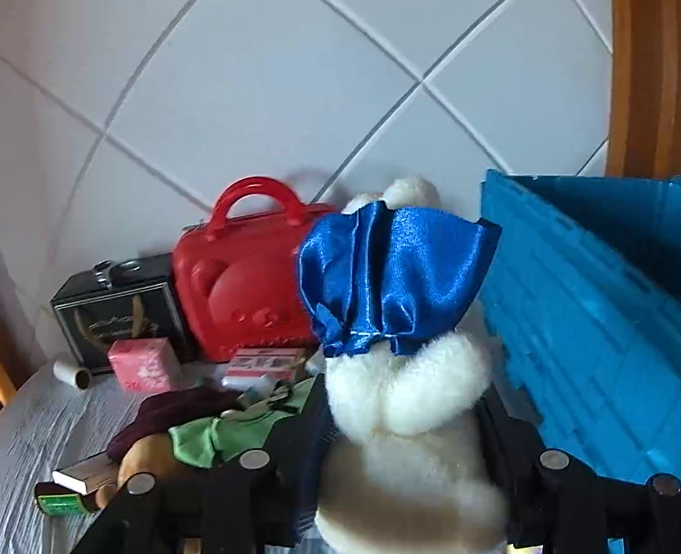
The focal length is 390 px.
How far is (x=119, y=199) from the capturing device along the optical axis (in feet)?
2.01

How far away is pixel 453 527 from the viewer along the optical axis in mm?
70

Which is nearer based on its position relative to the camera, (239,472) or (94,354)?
(239,472)

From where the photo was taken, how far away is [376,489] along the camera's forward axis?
0.08 metres

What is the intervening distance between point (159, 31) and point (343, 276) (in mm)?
652

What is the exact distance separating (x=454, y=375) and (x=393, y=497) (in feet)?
0.10

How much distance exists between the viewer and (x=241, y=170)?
2.178 feet

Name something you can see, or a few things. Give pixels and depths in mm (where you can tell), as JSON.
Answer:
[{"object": "black box", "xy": [117, 314], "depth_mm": 635}, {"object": "red bear case", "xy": [243, 289], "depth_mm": 591}, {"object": "white plush toy", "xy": [408, 428], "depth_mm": 85}, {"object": "striped table", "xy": [9, 492]}, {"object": "blue crate", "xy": [623, 340]}, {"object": "pink tissue pack", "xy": [142, 365], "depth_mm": 587}]

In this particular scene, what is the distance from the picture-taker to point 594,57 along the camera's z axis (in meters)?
0.61

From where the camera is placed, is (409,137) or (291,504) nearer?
(291,504)

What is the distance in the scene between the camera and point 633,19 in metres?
0.48

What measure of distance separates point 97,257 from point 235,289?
343mm

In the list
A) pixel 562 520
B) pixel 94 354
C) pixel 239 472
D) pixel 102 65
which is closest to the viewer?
pixel 562 520

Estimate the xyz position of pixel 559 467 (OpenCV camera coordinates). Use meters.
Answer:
(0.044, 0.040, 0.064)

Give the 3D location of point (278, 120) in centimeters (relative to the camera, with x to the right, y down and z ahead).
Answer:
(-11.6, -27.4, 65.0)

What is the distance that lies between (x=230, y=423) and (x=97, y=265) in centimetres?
47.8

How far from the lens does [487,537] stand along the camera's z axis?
67 mm

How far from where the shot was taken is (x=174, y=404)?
497mm
